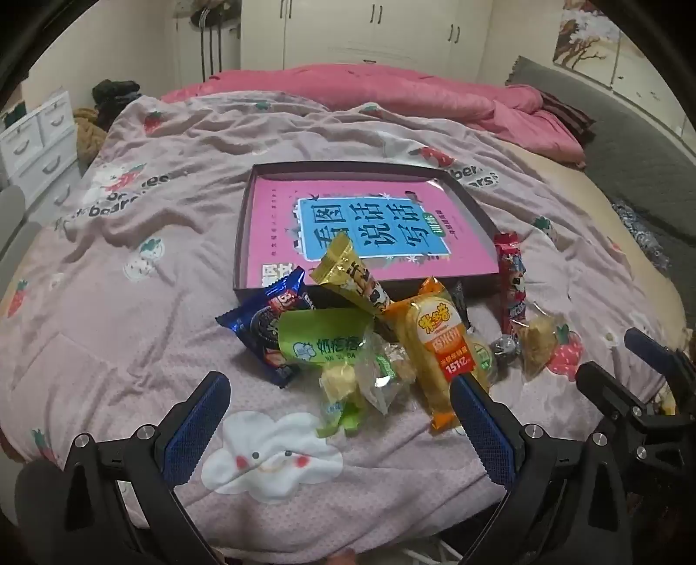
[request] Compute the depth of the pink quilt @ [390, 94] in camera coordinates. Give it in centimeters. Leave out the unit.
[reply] 61.8
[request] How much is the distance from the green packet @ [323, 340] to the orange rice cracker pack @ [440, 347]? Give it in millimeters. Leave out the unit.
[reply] 82
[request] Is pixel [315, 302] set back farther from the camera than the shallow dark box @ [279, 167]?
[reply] No
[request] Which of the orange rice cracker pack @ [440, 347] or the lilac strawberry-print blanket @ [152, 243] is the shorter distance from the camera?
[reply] orange rice cracker pack
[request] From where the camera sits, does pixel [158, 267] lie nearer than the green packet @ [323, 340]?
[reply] No
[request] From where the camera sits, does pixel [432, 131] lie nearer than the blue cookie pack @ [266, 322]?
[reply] No
